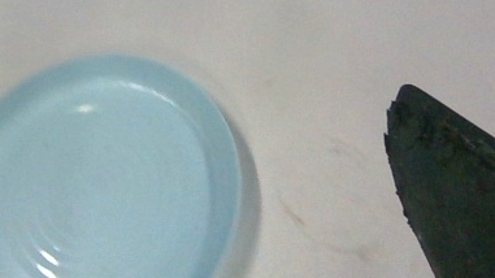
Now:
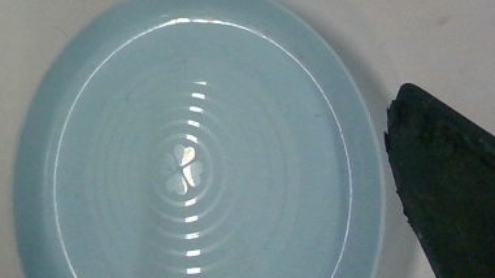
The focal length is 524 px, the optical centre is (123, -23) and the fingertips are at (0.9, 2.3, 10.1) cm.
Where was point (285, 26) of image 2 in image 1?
[174, 85]
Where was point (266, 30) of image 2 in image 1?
[159, 89]
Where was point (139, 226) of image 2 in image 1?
[47, 240]
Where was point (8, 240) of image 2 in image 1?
out of view
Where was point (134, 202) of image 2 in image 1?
[45, 222]
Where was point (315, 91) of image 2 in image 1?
[193, 130]
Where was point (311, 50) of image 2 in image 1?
[192, 101]
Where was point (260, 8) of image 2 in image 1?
[157, 73]
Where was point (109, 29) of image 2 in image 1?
[30, 93]
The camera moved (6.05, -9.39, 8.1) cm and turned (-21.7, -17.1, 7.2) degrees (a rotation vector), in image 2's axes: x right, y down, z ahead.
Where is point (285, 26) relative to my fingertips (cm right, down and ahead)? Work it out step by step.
Same point in image 1: (174, 85)
Lens distortion: small
With the camera's turn undone = (174, 85) rotated by (21.7, 17.1, -7.2) degrees = (344, -135)
Disparity in y = -135 - 26 = -161 px
Pixels from centre = -135 - (-23) = -112 px
Depth = (focal length × move down - pixels from centre × move ahead) / disparity = (524 × (-9.39) - (-112) × 8.1) / (-161) = (-4920.36 - (-907.2)) / (-161) = -4013.16 / (-161) = 24.9 cm
Right of the camera = (x - centre x) × depth / focal length = (285 - 123) × 24.9 / 524 = 7.7 cm
Down from the camera = (y - centre y) × depth / focal length = (26 - (-23)) × 24.9 / 524 = 2.3 cm
Offset = (right, down, depth) - fingertips = (7.7, 2.3, 24.9) - (0.9, 2.3, 10.1) = (6.8, 0.0, 14.8) cm
Between the fingers? no
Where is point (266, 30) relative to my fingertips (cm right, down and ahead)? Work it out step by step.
Same point in image 1: (159, 89)
Lens distortion: small
With the camera's turn undone = (159, 89) rotated by (21.7, 17.1, -7.2) degrees = (327, -129)
Disparity in y = -129 - 30 = -159 px
Pixels from centre = -129 - (-23) = -106 px
Depth = (focal length × move down - pixels from centre × move ahead) / disparity = (524 × (-9.39) - (-106) × 8.1) / (-159) = (-4920.36 - (-858.6)) / (-159) = -4061.76 / (-159) = 25.5 cm
Right of the camera = (x - centre x) × depth / focal length = (266 - 123) × 25.5 / 524 = 7.0 cm
Down from the camera = (y - centre y) × depth / focal length = (30 - (-23)) × 25.5 / 524 = 2.6 cm
Offset = (right, down, depth) - fingertips = (7.0, 2.6, 25.5) - (0.9, 2.3, 10.1) = (6.1, 0.3, 15.4) cm
Between the fingers? no
